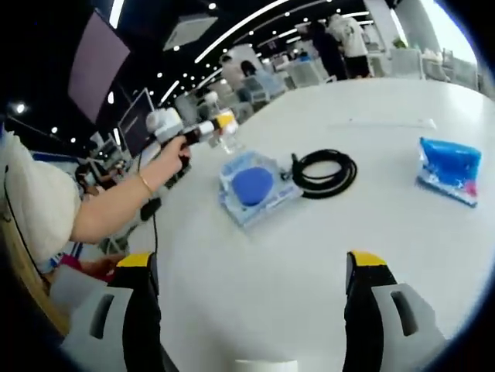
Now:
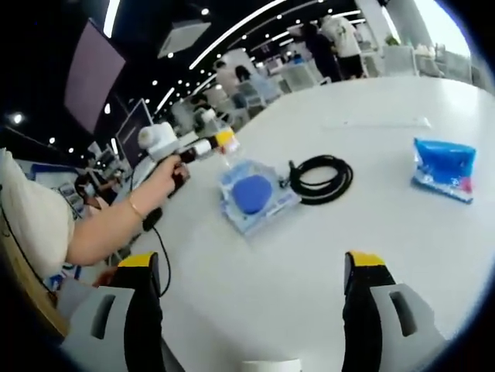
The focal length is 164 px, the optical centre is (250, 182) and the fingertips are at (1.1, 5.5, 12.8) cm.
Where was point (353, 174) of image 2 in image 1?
[357, 170]
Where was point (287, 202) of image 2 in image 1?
[288, 195]
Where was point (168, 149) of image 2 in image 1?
[174, 130]
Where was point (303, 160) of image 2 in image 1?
[306, 154]
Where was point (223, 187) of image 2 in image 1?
[224, 178]
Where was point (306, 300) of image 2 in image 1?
[305, 297]
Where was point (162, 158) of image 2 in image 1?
[167, 140]
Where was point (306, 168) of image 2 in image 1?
[309, 161]
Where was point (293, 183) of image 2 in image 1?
[295, 176]
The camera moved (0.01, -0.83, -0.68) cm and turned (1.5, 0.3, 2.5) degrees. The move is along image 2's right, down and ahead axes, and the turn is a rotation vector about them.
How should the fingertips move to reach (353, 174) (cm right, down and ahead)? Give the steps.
In image 1: (357, 170)
Lens distortion: too large to triangulate
Depth ≈ 23.0 cm
Right of the camera ≈ 16.7 cm
Down from the camera ≈ -1.4 cm
From the fingertips = (right, down, depth) - fingertips = (16.7, -1.4, 23.0) - (1.1, 5.5, 12.8) = (15.6, -6.9, 10.2) cm
If I closed now, would that point be between the fingertips? no
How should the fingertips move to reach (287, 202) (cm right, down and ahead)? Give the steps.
In image 1: (288, 195)
Lens distortion: small
Without the rotation = (288, 195) rotated by (-1.5, -0.3, -2.5) degrees = (288, 198)
Disparity in y = 198 - 202 = -4 px, too small to triangulate
Depth ≈ 23.7 cm
Right of the camera = (x - centre x) × depth / focal length = (287 - 250) × 23.7 / 164 = 5.3 cm
Down from the camera = (y - centre y) × depth / focal length = (202 - 182) × 23.7 / 164 = 2.9 cm
From the fingertips = (right, down, depth) - fingertips = (5.3, 2.9, 23.7) - (1.1, 5.5, 12.8) = (4.2, -2.6, 10.9) cm
If I closed now, would that point be between the fingertips? no
